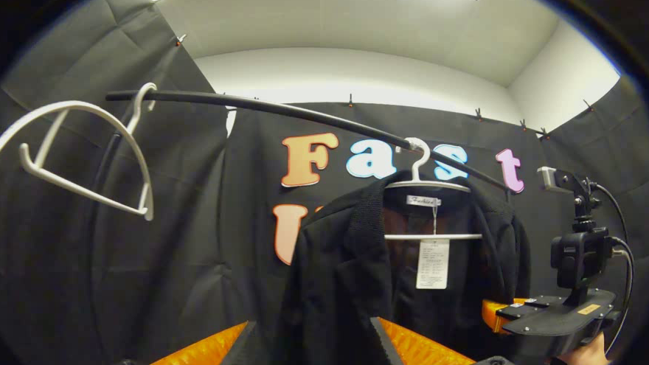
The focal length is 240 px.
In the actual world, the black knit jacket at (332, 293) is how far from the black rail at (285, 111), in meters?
about 0.308 meters

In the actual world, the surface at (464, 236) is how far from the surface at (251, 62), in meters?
about 1.956 meters

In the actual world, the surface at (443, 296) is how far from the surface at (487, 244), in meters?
about 0.110 meters

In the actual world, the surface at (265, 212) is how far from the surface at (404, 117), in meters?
about 0.932 meters

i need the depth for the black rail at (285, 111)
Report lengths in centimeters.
about 33.0 centimeters

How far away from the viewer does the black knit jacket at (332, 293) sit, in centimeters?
about 30.2 centimeters

